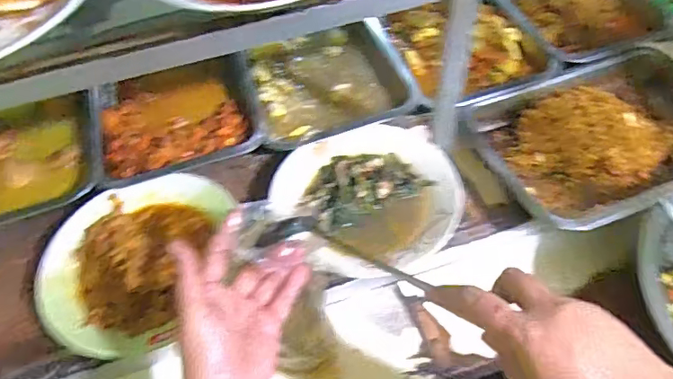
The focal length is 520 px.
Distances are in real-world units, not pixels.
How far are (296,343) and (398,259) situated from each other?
129mm

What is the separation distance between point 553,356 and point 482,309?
48 millimetres

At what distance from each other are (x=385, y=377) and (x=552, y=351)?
0.264 m

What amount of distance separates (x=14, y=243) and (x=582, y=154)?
2.064 feet

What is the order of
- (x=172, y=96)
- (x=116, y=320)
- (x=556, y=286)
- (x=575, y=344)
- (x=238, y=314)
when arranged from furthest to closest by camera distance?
1. (x=172, y=96)
2. (x=556, y=286)
3. (x=116, y=320)
4. (x=238, y=314)
5. (x=575, y=344)

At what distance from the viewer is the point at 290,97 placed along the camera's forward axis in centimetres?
68.0

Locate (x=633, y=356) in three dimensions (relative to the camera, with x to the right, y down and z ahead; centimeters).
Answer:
(16.2, 9.0, 28.6)

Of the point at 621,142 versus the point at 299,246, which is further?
the point at 621,142

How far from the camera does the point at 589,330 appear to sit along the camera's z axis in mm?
292

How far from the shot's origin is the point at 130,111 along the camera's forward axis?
26.42 inches

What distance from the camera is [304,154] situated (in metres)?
0.593

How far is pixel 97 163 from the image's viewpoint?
24.70 inches

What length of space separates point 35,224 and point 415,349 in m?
0.428

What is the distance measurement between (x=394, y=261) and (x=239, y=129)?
266 millimetres

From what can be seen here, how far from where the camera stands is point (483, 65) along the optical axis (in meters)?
0.679

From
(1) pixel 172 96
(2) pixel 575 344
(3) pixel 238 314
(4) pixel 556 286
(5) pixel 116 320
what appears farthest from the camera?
(1) pixel 172 96

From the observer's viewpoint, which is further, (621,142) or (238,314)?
(621,142)

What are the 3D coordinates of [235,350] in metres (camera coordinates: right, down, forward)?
(-0.072, 0.114, 0.381)

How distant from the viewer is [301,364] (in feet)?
1.687

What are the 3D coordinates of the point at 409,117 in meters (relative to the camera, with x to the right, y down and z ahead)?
(0.095, -0.095, 0.666)

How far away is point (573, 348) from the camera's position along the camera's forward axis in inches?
11.22

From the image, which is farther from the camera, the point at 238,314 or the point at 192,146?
the point at 192,146

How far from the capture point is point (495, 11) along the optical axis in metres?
0.728
